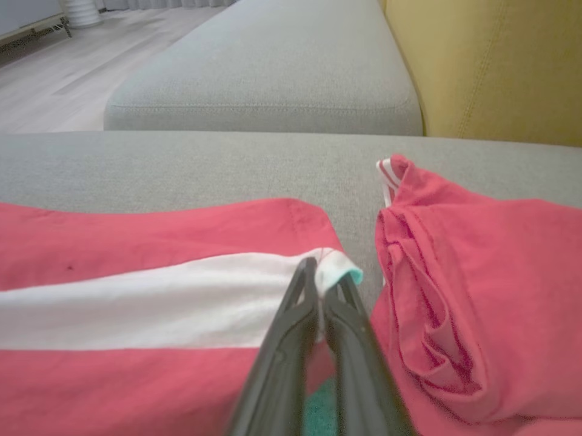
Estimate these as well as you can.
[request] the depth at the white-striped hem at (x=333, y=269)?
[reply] 9.1cm
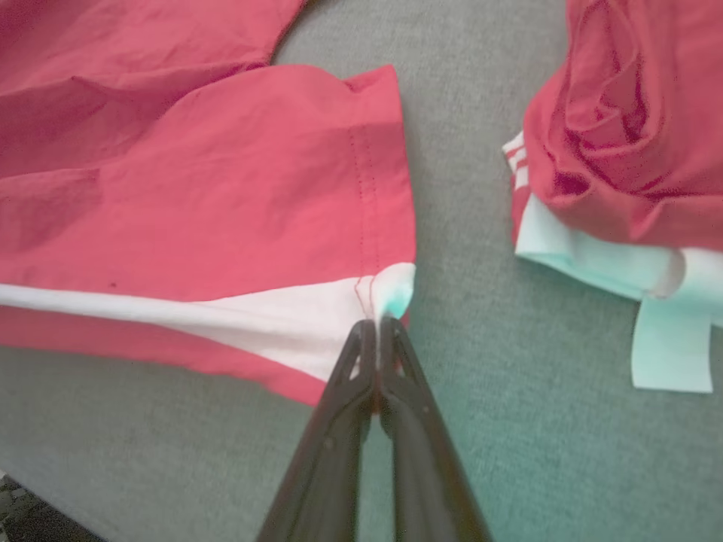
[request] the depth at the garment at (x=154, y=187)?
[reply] 18.3cm
